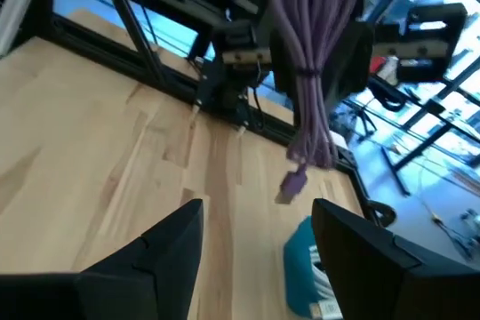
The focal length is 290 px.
The gap between the jaw tips and the plug at pixel (293,182) is about 0.10 m.
